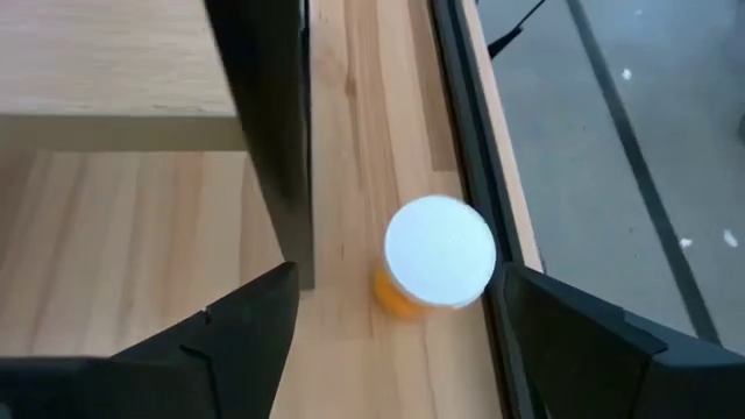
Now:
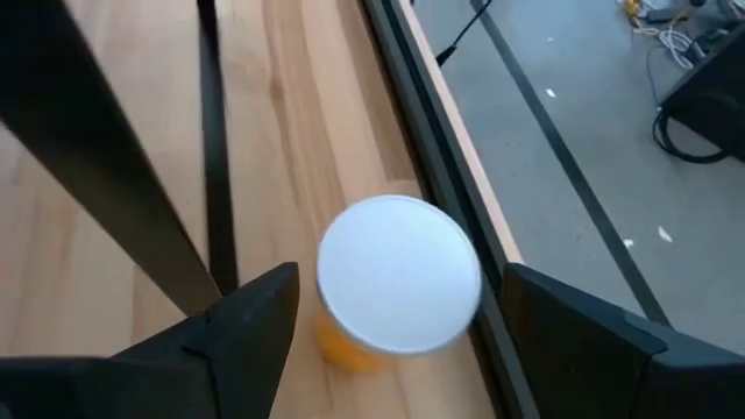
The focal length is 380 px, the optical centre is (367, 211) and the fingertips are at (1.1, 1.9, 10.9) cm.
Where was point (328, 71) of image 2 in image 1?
[395, 71]
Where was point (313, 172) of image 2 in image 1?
[375, 160]
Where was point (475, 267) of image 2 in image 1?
[493, 254]
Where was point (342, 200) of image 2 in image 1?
[396, 185]
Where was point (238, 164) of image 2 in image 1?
[317, 149]
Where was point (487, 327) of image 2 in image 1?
[496, 305]
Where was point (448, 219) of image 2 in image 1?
[478, 217]
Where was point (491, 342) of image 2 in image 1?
[498, 319]
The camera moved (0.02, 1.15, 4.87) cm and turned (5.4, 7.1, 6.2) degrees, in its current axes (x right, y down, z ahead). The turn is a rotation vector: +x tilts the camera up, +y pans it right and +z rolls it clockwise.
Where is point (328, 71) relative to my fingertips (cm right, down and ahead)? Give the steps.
Match in image 1: (395, 71)
Lens distortion: small
Without the rotation = (395, 71) rotated by (-5.4, -7.1, -6.2) degrees = (335, 111)
Shift in y = 111 - 71 = 40 px
Pixels from centre = 111 - 211 = -100 px
Depth = (focal length * move down - pixels from centre * move ahead) / shift = (380 * 1.15 - (-100) * 4.87) / 40 = (437 - (-487)) / 40 = 924 / 40 = 23.1 cm
Right of the camera = (x - centre x) * depth / focal length = (328 - 367) * 23.1 / 380 = -2.4 cm
Down from the camera = (y - centre y) * depth / focal length = (71 - 211) * 23.1 / 380 = -8.5 cm
From the fingertips = (right, down, depth) - fingertips = (-2.4, -8.5, 23.1) - (1.1, 1.9, 10.9) = (-3.5, -10.4, 12.2) cm
Between the fingers? no
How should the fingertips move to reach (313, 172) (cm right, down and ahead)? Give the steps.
Match in image 1: (375, 160)
Lens distortion: small
Without the rotation = (375, 160) rotated by (-5.4, -7.1, -6.2) degrees = (324, 198)
Shift in y = 198 - 172 = 26 px
Pixels from centre = 198 - 211 = -13 px
Depth = (focal length * move down - pixels from centre * move ahead) / shift = (380 * 1.15 - (-13) * 4.87) / 26 = (437 - (-63.31)) / 26 = 500.31 / 26 = 19.2 cm
Right of the camera = (x - centre x) * depth / focal length = (313 - 367) * 19.2 / 380 = -2.7 cm
Down from the camera = (y - centre y) * depth / focal length = (172 - 211) * 19.2 / 380 = -2.0 cm
From the fingertips = (right, down, depth) - fingertips = (-2.7, -2.0, 19.2) - (1.1, 1.9, 10.9) = (-3.8, -3.9, 8.3) cm
Between the fingers? no
